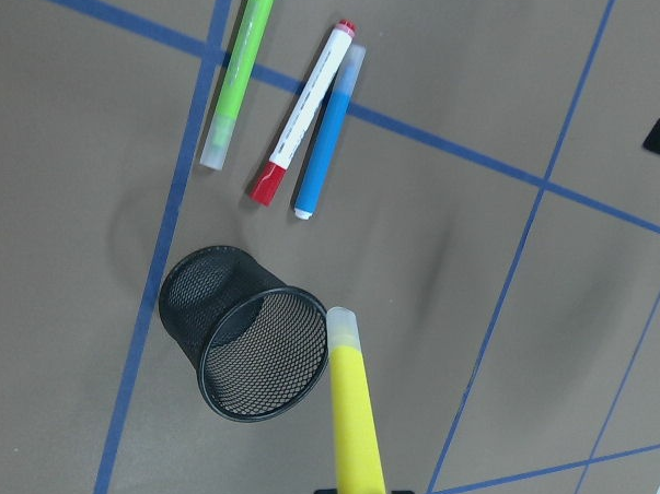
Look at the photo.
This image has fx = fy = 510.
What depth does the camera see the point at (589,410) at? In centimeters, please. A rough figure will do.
79 cm

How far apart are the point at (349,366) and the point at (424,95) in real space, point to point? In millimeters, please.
297 mm

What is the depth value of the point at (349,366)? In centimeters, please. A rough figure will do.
21 cm

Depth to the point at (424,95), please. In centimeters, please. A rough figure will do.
44 cm

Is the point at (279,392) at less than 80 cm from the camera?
yep

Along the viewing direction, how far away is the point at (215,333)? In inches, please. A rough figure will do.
11 in

